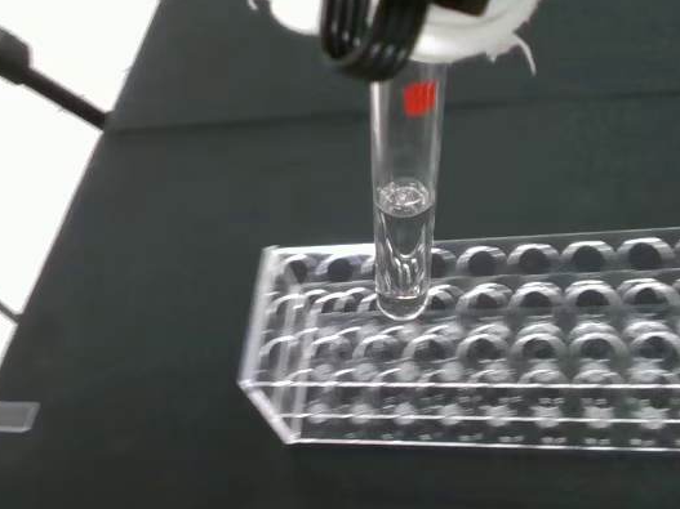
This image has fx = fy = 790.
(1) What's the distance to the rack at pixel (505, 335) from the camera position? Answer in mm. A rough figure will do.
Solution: 425 mm
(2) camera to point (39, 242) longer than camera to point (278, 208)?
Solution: yep
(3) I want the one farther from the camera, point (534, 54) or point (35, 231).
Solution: point (35, 231)
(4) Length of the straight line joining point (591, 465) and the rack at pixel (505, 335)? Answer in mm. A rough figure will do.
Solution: 78 mm
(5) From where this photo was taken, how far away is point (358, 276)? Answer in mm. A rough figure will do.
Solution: 468 mm
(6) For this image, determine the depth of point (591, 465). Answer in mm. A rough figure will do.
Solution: 381 mm
